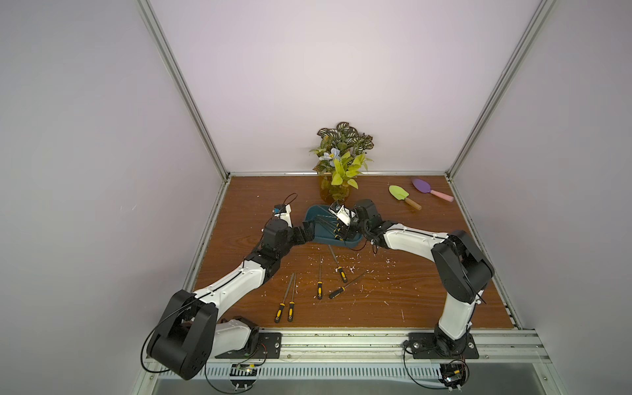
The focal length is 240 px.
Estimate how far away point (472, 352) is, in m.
0.740
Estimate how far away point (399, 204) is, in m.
1.121
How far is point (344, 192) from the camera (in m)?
1.104
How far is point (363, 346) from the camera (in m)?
0.770
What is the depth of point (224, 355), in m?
0.737
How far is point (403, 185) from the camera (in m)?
1.189
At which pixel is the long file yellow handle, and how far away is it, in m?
(279, 316), 0.800 m
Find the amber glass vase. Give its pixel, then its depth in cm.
(336, 194), 111.4 cm
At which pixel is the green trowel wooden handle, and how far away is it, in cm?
(398, 192), 116.6 cm
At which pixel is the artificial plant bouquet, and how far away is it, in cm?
(342, 149), 105.8 cm
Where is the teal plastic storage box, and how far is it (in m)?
(324, 223), 1.042 m
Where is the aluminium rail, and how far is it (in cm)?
(343, 347), 76.4 cm
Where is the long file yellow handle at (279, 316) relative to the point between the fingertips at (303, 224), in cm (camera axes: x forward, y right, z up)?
-7.6, -7.6, -29.9
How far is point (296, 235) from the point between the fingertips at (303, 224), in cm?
10.2
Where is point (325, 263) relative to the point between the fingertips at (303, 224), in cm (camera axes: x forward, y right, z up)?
5.8, 7.7, -16.0
